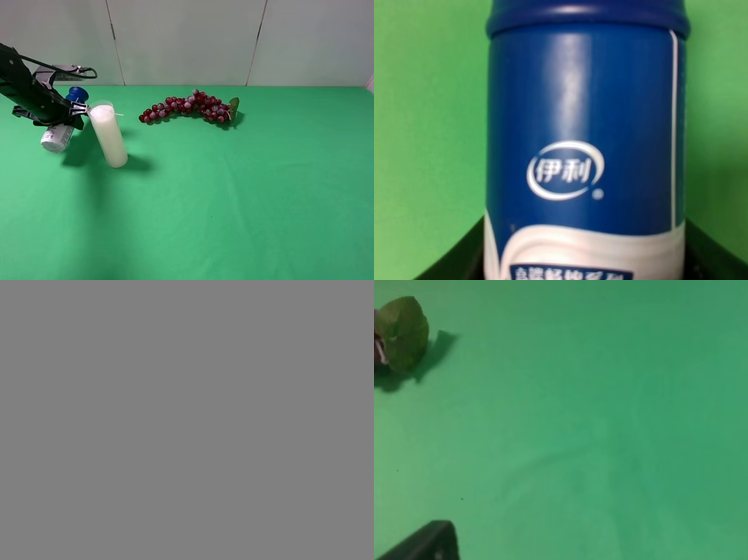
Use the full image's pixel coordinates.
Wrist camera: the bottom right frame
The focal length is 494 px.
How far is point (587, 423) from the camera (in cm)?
46.2
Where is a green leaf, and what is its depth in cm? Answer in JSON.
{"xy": [402, 331], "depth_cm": 47.8}
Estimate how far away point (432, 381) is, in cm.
51.4
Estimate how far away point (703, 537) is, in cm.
38.4
